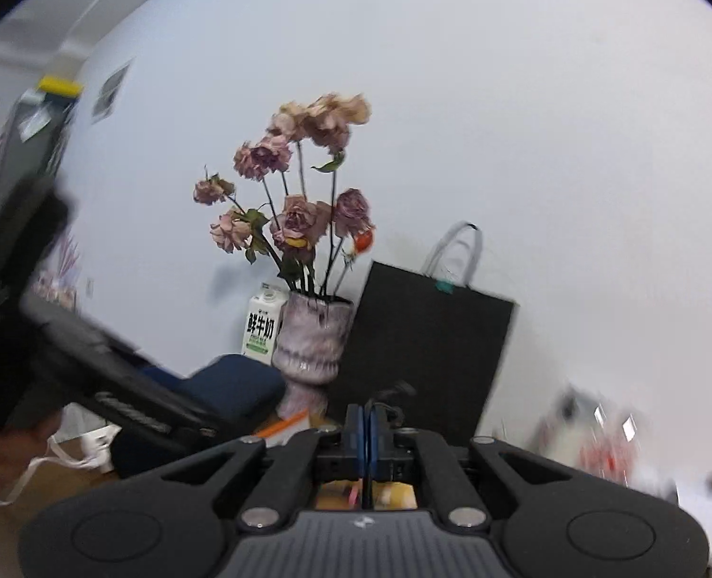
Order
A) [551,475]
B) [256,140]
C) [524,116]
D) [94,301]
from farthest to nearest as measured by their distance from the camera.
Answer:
[94,301] > [256,140] > [524,116] > [551,475]

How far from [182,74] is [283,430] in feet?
4.208

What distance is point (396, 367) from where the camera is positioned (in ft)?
1.759

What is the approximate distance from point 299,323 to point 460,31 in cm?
71.1

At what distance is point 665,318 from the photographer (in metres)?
0.428

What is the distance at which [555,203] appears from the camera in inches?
20.73

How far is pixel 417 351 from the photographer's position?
1.718 feet

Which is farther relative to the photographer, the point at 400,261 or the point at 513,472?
the point at 400,261

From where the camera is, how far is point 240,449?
7.9cm

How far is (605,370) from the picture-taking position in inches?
18.75

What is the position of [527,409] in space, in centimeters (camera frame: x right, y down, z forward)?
(29.9, 20.4, 53.5)

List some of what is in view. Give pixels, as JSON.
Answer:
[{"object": "thin black cable", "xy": [397, 412]}]

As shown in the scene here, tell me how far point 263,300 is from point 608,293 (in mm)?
631

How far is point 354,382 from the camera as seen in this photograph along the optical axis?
56.6cm

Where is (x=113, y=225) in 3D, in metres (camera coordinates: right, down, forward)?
(-0.973, -0.282, 1.162)

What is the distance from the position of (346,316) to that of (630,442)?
55.3 centimetres

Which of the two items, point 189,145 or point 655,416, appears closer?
point 655,416

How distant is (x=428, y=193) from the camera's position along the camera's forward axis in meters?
0.628
